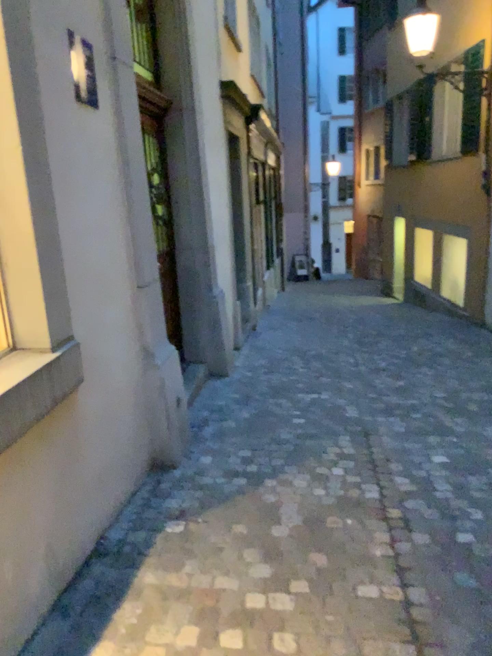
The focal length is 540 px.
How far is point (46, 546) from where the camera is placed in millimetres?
1961

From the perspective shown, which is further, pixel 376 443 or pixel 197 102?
pixel 197 102

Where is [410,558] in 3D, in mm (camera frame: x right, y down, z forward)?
(692, 996, 2258)

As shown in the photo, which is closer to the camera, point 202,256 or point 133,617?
point 133,617

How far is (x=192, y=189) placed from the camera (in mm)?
4746

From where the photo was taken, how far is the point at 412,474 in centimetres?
306

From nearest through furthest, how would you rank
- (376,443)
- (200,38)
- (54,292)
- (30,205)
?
1. (30,205)
2. (54,292)
3. (376,443)
4. (200,38)

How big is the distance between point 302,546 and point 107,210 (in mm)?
1797

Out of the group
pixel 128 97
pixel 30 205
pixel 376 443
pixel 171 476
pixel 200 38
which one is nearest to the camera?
pixel 30 205

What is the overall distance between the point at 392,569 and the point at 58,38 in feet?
8.21

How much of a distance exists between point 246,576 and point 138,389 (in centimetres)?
124

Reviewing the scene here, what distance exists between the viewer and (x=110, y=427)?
2.60 meters

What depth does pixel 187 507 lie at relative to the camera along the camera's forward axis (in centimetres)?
271

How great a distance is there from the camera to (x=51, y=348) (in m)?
2.05

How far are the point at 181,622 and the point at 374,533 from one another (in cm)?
99

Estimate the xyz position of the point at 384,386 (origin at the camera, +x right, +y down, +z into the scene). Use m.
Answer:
(1.23, 0.58, 4.75)

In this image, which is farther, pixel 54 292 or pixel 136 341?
pixel 136 341

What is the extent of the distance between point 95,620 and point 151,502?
87cm

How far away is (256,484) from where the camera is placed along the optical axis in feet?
9.71

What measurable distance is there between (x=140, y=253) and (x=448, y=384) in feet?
10.3

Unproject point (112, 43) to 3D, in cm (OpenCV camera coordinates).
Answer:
(-67, -140, 273)

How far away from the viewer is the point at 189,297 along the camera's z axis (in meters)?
4.95

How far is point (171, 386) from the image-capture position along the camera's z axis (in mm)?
3297
